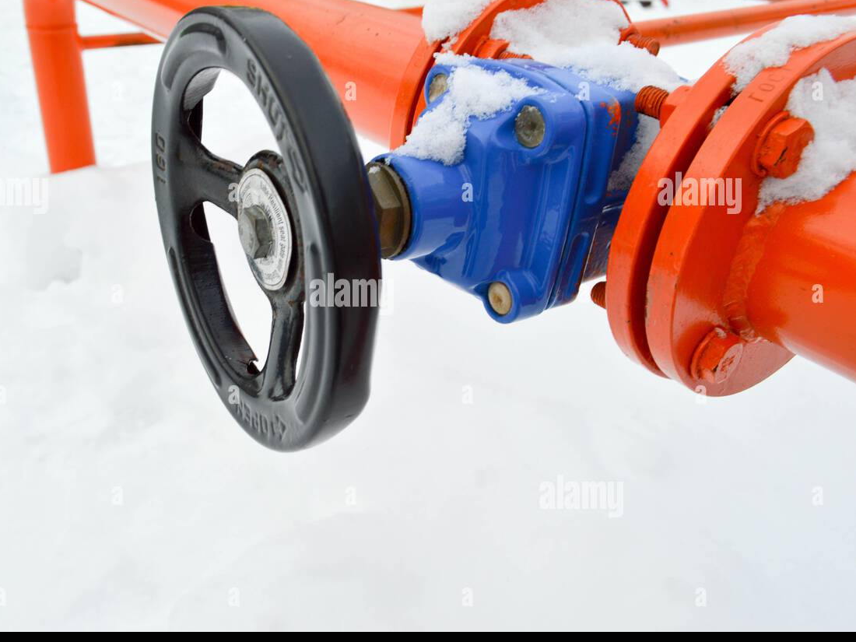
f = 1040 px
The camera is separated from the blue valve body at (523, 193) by 0.433 meters.
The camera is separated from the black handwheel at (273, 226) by 0.404 meters.
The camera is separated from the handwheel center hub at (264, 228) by 0.408 meters.
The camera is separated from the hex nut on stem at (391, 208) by 0.422 meters.
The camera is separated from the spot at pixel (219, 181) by 0.462 meters.
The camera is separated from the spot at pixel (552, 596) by 0.627 meters.
